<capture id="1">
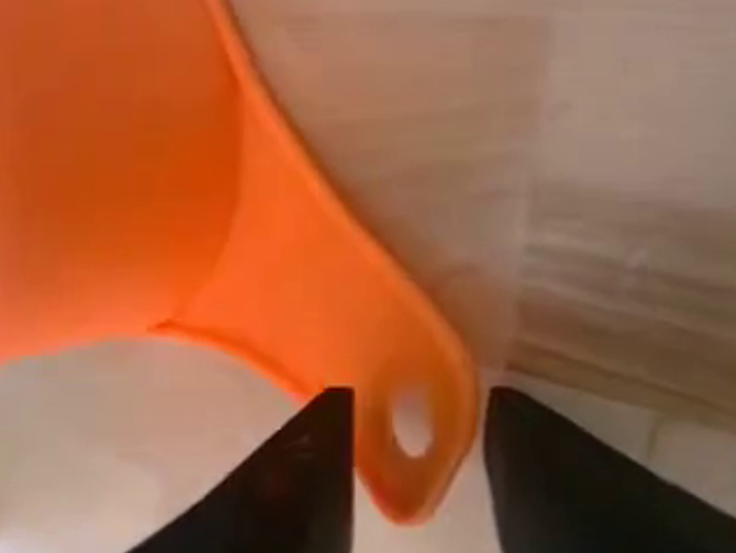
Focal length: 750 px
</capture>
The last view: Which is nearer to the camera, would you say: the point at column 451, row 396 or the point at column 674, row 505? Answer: the point at column 674, row 505
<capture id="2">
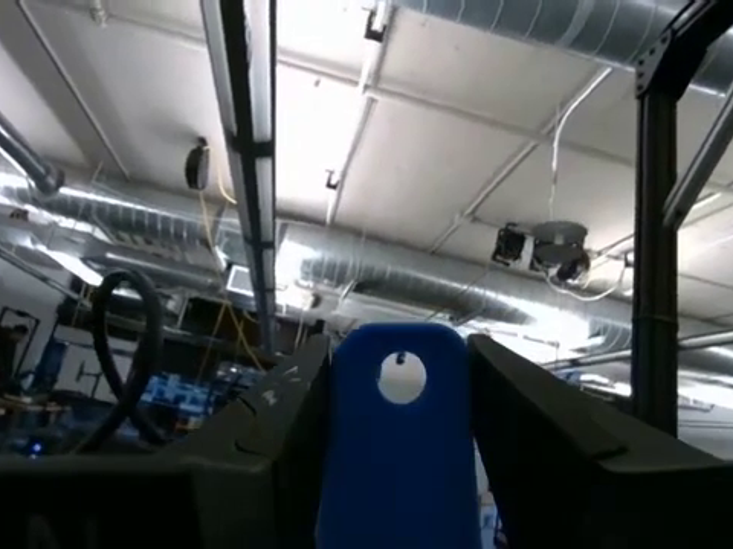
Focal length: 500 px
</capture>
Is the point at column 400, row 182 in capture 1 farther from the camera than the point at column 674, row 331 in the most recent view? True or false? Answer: false
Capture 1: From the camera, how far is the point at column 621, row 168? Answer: around 0.082 m
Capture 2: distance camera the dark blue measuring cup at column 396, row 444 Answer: around 0.094 m
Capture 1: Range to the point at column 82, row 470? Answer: around 0.157 m
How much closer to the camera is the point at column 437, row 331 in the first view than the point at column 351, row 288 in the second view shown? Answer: 4.694 m
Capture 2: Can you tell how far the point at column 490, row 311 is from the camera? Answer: around 4.630 m
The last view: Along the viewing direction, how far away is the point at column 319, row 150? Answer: around 3.461 m
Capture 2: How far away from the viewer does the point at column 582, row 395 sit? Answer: around 0.077 m
